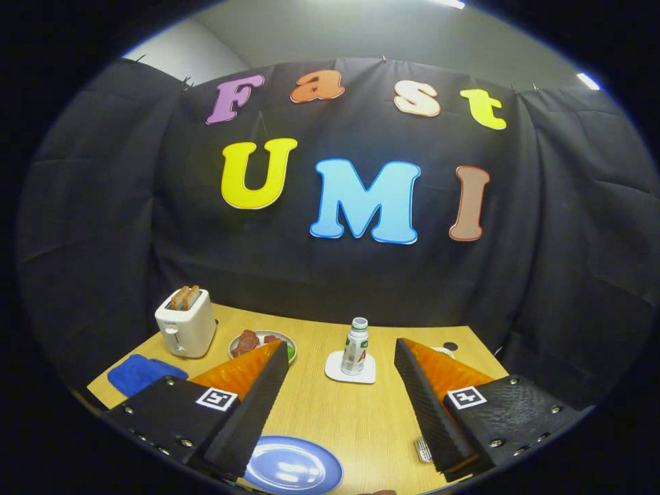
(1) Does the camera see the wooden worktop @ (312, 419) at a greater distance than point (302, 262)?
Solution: No.
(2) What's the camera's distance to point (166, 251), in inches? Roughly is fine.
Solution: 32 in.
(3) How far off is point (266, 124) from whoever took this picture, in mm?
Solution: I'd say 659 mm.
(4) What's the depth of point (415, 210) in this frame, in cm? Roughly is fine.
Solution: About 66 cm.
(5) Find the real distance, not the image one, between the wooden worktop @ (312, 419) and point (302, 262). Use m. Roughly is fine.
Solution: Somewhere around 0.55 m.
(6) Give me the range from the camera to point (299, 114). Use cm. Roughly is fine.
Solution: Somewhere near 64 cm.
